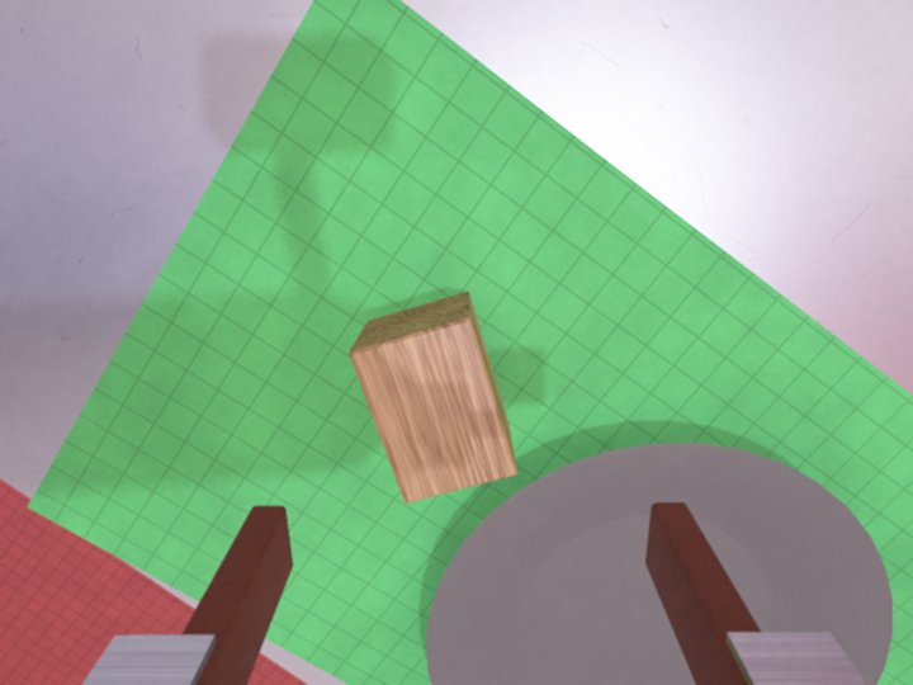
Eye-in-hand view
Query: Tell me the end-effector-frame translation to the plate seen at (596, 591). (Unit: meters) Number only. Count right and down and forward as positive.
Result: 0.067, 0.119, 0.113
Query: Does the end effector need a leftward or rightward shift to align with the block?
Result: left
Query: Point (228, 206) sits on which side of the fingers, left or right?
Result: left
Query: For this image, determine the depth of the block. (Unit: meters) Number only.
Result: 0.233
